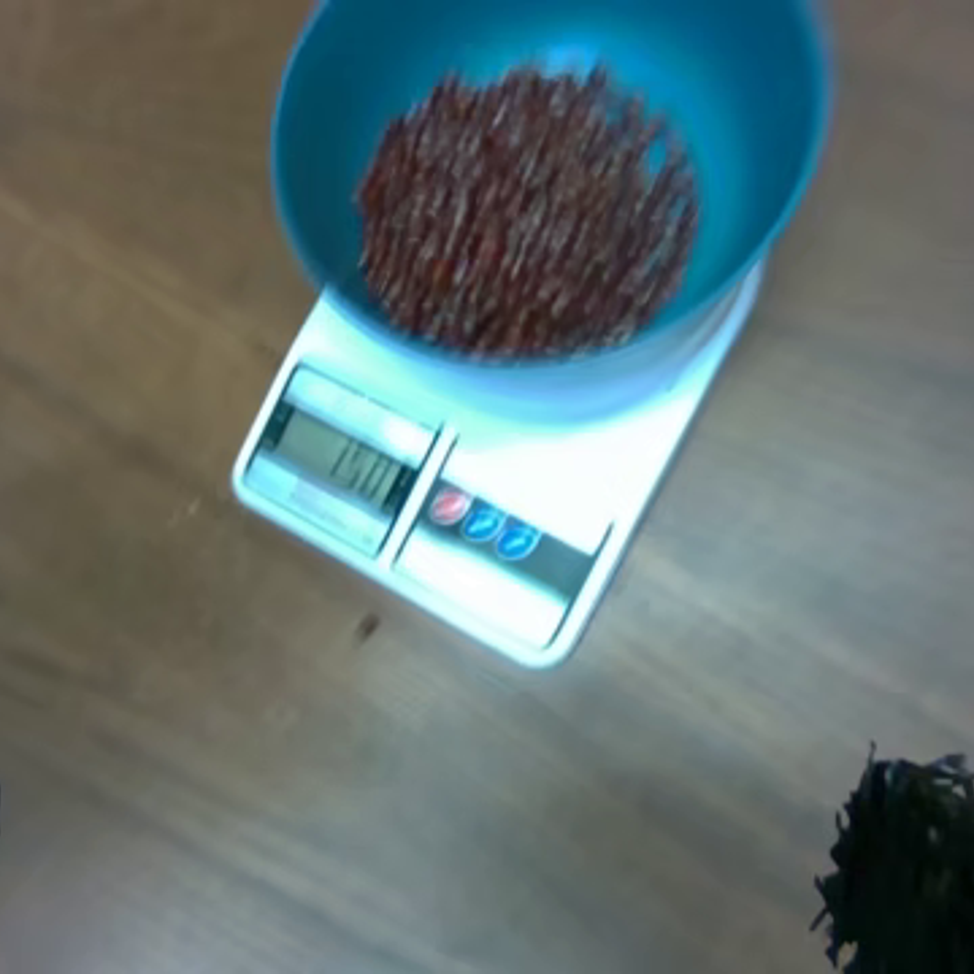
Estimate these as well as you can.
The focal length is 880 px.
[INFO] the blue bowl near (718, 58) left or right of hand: right
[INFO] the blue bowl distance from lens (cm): 29.6
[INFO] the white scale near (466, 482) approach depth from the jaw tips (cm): 23.2
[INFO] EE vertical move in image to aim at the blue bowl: up
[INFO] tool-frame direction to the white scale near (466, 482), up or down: down
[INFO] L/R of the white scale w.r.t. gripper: right
